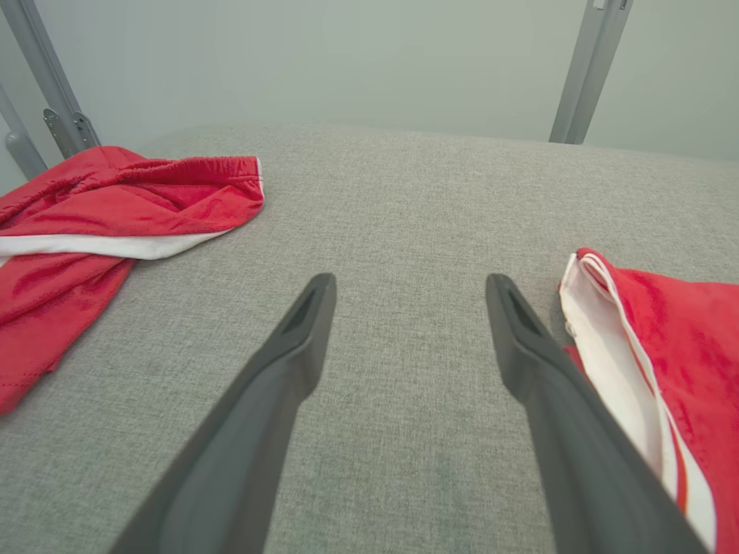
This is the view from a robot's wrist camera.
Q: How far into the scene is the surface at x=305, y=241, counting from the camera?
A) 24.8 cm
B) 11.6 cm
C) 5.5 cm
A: A) 24.8 cm
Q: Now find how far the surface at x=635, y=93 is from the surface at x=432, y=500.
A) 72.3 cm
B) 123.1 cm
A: A) 72.3 cm
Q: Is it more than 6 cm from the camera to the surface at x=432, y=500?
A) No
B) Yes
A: B) Yes
